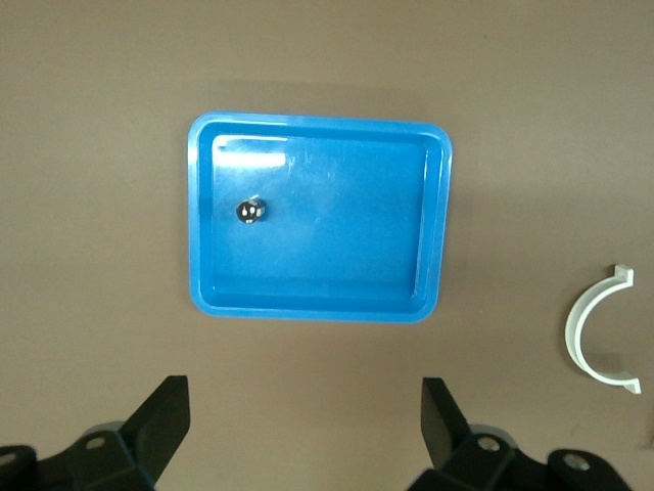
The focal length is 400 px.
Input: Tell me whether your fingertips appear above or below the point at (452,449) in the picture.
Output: The fingertips appear above the point at (452,449) in the picture.
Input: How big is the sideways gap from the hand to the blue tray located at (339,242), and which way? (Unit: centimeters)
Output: My estimate is 2.3 cm to the right.
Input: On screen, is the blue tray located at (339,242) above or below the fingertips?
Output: The blue tray located at (339,242) appears above the fingertips in the picture.
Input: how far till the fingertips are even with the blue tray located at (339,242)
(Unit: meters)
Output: 0.389 m ahead.
